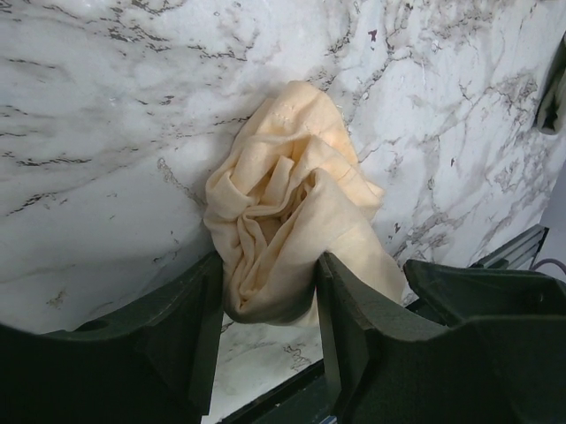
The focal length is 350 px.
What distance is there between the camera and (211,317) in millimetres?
121

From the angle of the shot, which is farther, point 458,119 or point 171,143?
point 458,119

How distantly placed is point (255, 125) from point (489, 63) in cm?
22.7

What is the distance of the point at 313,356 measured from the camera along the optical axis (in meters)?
0.242

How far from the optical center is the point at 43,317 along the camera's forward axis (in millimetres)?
113

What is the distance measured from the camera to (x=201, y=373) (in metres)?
0.106

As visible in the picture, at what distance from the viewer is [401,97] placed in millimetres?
202

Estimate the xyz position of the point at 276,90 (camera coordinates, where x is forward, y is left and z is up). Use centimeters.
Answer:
(14.2, 0.4, 5.1)

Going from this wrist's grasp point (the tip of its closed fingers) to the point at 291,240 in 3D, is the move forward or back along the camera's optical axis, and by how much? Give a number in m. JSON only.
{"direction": "back", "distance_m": 0.022}

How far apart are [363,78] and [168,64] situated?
0.332ft

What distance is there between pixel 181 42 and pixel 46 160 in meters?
0.054

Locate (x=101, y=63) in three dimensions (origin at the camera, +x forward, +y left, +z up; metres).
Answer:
(0.098, 0.053, 0.044)

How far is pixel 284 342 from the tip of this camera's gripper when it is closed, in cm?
8.6

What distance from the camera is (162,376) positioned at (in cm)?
7.3

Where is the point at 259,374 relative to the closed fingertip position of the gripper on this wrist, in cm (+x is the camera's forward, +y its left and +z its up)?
(5.8, 0.9, -7.6)

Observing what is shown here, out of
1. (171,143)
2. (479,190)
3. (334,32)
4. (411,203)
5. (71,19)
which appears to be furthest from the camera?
(479,190)

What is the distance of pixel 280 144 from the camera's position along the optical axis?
130 millimetres

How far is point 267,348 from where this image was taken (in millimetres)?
203

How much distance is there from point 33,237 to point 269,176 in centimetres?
7.9

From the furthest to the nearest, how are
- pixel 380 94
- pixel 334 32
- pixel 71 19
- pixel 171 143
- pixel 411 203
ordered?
pixel 411 203
pixel 380 94
pixel 334 32
pixel 171 143
pixel 71 19

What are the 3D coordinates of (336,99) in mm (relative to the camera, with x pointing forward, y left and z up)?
(167, -24, 56)

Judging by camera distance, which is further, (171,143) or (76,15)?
(171,143)

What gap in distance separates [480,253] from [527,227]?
8.34 inches

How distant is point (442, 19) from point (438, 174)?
0.112 m

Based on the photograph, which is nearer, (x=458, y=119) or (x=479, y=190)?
(x=458, y=119)

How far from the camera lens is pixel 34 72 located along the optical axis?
0.293 feet

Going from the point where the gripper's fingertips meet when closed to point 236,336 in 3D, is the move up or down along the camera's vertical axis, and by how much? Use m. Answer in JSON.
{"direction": "down", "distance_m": 0.044}
